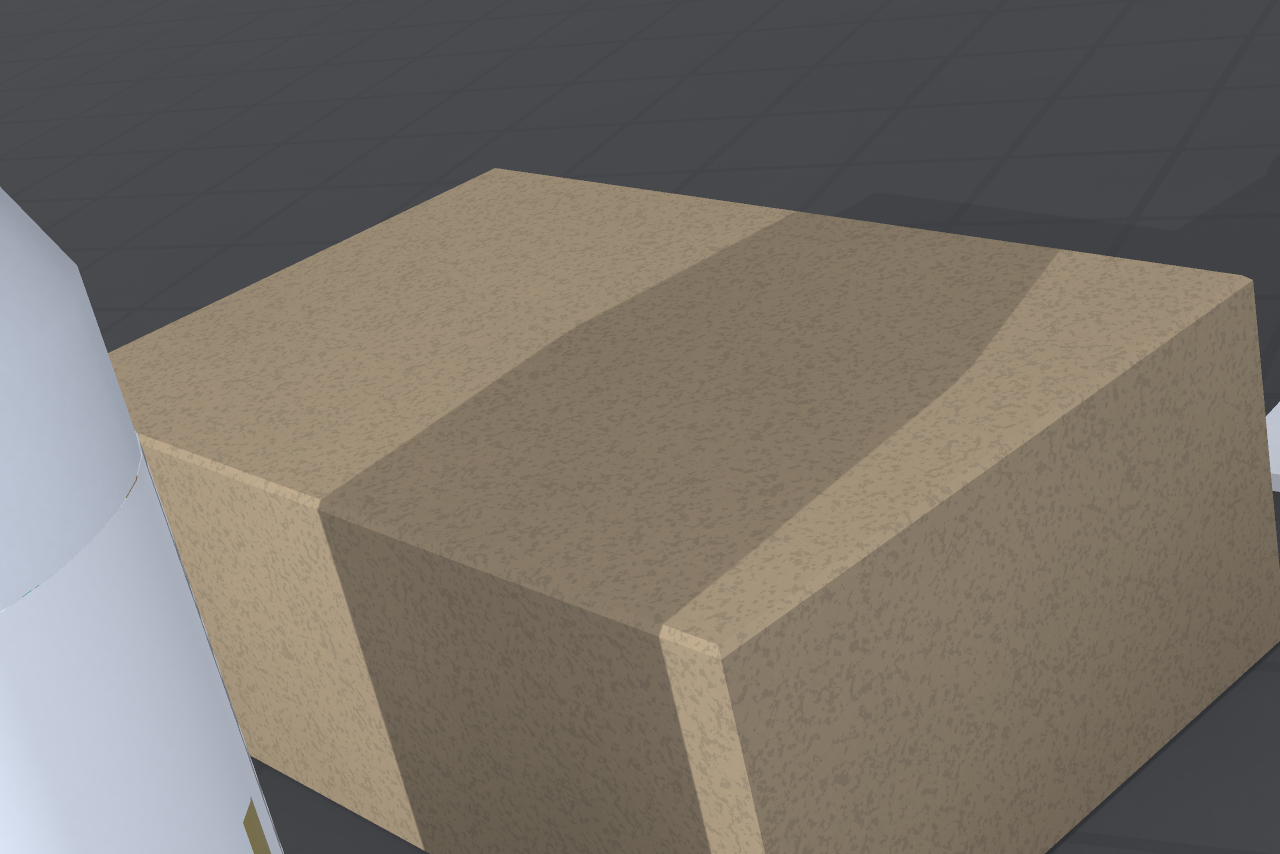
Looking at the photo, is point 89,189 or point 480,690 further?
point 89,189

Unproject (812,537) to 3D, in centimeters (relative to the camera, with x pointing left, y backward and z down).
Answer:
(-1.6, -19.2, 1.0)

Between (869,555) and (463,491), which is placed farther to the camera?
(463,491)

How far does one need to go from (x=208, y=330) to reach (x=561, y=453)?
0.079 metres

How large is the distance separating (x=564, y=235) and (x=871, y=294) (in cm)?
5.7

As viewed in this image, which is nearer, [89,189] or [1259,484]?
[1259,484]

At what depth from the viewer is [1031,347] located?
0.718 ft

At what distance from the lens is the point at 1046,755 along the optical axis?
0.214 metres

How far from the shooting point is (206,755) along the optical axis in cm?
15.1

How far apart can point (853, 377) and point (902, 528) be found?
0.111 feet

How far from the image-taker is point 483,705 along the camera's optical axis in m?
0.214

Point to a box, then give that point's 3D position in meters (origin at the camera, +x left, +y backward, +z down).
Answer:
(714,522), at (-0.007, -0.198, 0.009)

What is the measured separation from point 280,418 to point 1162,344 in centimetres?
10.2

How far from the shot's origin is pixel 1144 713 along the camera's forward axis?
0.739 ft

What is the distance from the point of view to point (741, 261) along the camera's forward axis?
0.851 feet

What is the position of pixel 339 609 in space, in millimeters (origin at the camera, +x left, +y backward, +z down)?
(33, -229, 20)

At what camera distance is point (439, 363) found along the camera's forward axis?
0.821 ft

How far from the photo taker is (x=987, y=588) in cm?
20.2
